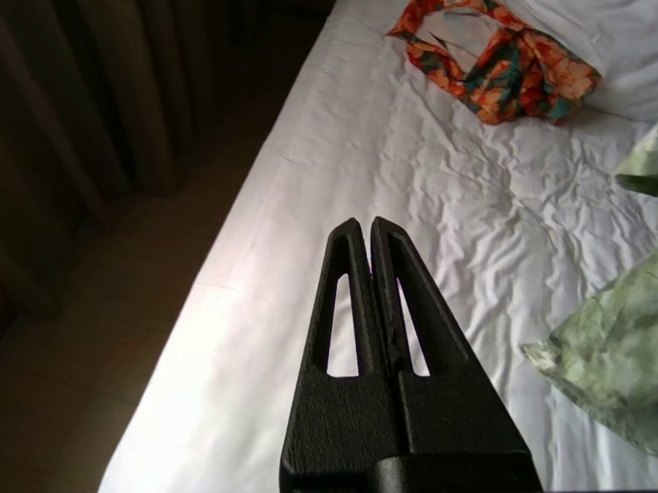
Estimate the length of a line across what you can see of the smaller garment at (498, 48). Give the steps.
Physical size ≈ 19.7 cm
Edges: (460, 100), (520, 20)
Size in the image = √((520 - 460)² + (100 - 20)²) = 100 px
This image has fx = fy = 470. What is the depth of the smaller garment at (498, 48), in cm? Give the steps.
Depth = focal length × physical size / size in the image = 470 × 19.7 / 100 = 92.6 cm
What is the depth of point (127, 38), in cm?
111.5
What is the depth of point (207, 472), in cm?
57.1
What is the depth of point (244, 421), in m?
0.61
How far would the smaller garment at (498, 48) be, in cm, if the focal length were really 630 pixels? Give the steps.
Depth = focal length × physical size / size in the image = 630 × 19.7 / 100 = 124.1 cm
